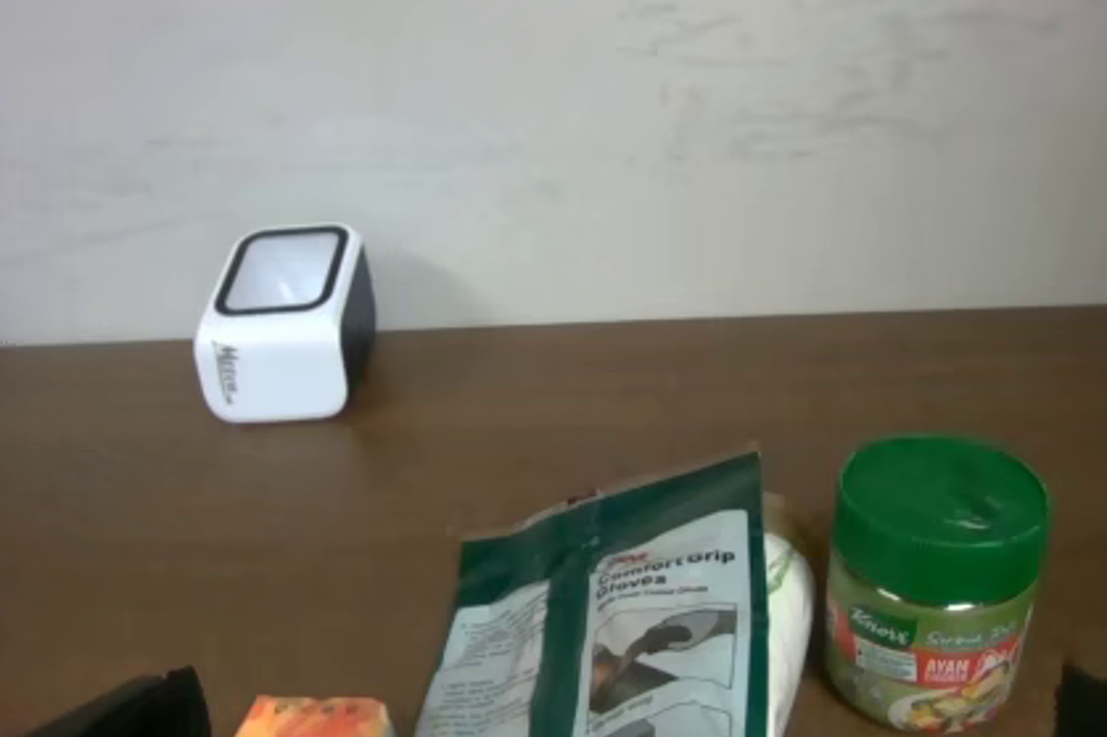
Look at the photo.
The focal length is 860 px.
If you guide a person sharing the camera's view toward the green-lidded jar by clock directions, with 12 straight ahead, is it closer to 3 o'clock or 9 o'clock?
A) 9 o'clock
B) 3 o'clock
B

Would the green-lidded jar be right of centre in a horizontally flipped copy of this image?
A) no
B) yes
A

